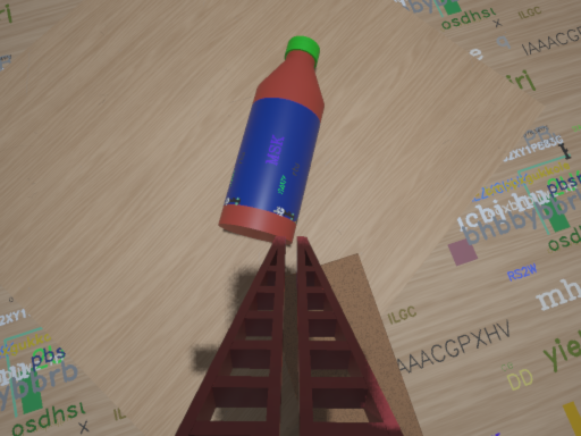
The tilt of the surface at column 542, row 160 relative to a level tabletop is 0°.
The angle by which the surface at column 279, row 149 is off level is 11°.
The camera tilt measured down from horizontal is 78°.
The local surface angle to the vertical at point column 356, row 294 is 90°.
